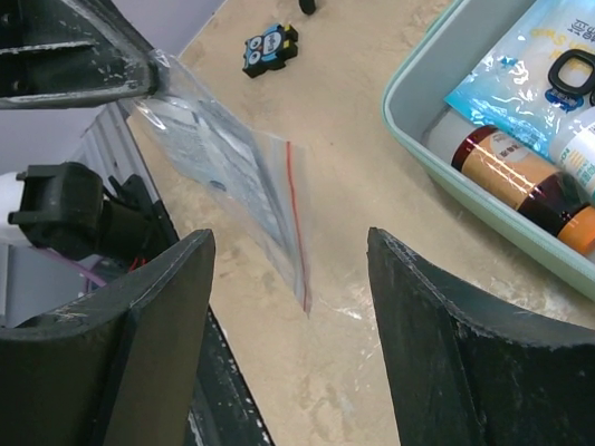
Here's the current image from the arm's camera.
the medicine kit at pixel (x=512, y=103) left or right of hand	right
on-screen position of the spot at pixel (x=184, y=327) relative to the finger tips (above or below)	below
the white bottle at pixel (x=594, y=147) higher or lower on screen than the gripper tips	higher
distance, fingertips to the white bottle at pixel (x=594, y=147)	21 cm
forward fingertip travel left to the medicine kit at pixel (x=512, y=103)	17 cm
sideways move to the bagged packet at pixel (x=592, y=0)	22 cm right
